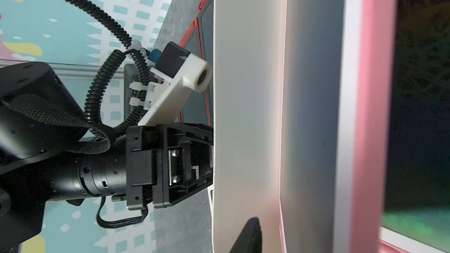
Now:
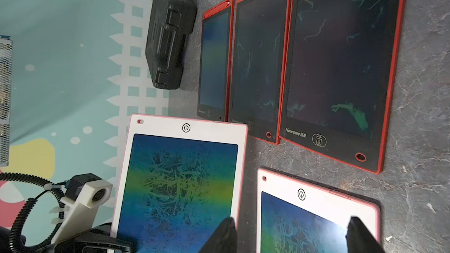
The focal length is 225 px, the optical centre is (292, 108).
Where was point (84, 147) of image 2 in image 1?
[73, 232]
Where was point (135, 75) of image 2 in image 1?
hidden
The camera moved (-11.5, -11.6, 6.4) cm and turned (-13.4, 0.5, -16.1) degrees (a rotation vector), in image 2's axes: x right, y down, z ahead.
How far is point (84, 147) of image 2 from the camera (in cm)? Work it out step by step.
Match in image 1: (73, 232)
Lens distortion: small, but non-square pixels can throw off triangulation
Depth ≈ 65.9 cm
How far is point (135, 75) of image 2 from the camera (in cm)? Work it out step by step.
Match in image 1: hidden, so can't triangulate
Depth ≈ 72.9 cm
